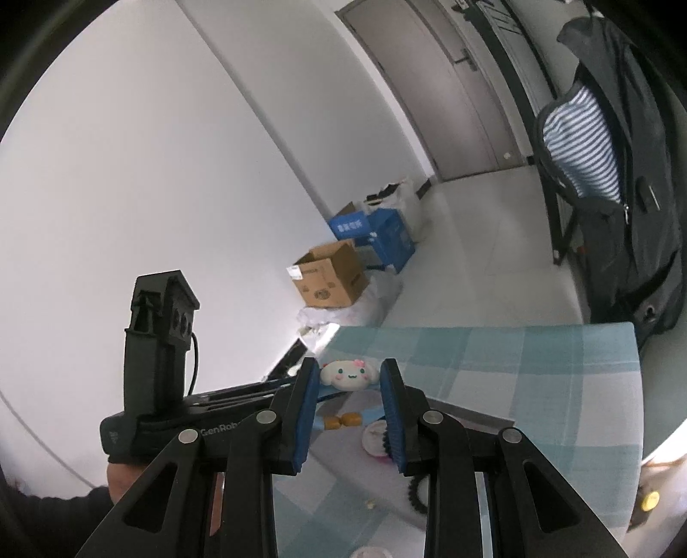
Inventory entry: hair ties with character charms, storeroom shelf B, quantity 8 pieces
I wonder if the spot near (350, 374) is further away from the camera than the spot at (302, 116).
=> No.
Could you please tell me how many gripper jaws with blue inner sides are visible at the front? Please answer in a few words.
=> Two jaws
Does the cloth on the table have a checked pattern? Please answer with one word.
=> Yes
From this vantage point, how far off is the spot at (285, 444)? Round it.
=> 7 centimetres.
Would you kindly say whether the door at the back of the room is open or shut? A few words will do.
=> It is shut
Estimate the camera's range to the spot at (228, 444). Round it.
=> 6 centimetres.
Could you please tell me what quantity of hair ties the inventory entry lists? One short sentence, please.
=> The entry lists 8 pieces.
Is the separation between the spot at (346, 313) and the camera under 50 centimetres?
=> No.
